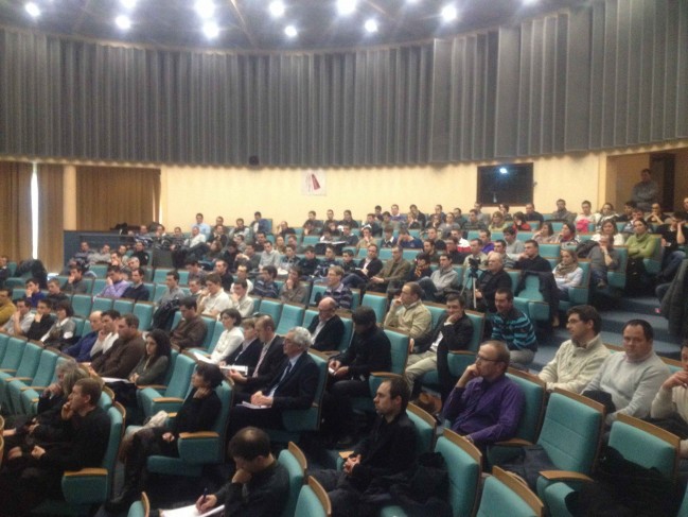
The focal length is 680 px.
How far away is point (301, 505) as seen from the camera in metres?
2.51

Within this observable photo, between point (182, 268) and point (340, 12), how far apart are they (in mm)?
4983

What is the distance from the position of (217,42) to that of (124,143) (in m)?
2.76

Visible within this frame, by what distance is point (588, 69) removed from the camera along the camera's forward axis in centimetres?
994

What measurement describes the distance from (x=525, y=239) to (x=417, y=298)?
3541mm

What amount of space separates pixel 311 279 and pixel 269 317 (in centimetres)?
337

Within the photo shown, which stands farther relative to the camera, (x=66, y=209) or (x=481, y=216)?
(x=66, y=209)

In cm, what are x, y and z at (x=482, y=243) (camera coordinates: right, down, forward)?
(158, -17, 770)

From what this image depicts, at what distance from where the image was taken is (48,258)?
566 inches

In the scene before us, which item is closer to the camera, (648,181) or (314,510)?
(314,510)

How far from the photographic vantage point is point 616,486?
253 centimetres

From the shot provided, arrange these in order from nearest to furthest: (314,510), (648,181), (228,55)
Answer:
(314,510)
(648,181)
(228,55)

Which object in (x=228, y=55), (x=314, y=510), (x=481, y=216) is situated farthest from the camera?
(x=228, y=55)

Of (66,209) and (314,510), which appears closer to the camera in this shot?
(314,510)

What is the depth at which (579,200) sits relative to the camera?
10.6 metres

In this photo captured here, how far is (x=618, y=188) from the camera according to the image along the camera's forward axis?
34.1 feet

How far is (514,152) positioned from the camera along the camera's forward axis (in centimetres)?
1127

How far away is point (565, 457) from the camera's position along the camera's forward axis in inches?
119

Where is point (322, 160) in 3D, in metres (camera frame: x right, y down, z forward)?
(-0.44, -2.01, 13.91)

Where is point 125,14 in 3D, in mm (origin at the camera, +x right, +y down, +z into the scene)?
(-3781, -4222, 11711)

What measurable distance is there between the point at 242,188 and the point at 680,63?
8814 mm

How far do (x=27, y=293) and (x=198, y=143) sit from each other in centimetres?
631

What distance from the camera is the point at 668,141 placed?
29.2ft
